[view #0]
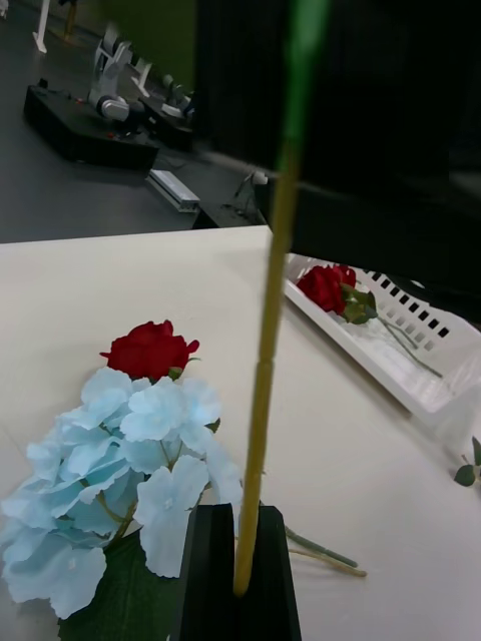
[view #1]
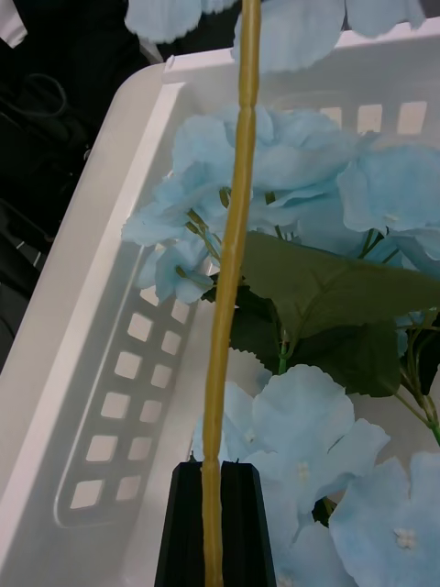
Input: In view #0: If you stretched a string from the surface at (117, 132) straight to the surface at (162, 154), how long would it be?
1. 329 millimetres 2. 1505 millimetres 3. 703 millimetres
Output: 3.
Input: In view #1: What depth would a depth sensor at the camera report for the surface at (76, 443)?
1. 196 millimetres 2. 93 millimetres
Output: 1.
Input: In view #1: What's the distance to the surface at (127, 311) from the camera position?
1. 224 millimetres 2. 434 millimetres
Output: 1.
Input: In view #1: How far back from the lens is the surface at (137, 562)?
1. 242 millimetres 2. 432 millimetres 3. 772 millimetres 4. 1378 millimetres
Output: 1.
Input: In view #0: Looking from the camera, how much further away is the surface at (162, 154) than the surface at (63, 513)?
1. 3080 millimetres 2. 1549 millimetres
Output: 1.
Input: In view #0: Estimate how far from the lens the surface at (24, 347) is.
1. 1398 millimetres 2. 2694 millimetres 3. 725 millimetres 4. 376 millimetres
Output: 4.
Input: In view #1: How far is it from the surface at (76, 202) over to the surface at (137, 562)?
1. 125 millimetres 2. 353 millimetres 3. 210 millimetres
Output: 2.
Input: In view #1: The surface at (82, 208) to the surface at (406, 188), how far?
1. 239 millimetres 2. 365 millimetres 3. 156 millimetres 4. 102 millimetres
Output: 2.
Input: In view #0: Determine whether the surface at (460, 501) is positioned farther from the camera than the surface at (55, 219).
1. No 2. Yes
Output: 1.
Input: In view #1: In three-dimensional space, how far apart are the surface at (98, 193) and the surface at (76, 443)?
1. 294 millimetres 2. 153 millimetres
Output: 1.
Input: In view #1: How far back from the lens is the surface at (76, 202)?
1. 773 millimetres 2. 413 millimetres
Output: 2.
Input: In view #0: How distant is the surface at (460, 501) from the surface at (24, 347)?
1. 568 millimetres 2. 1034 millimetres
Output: 1.
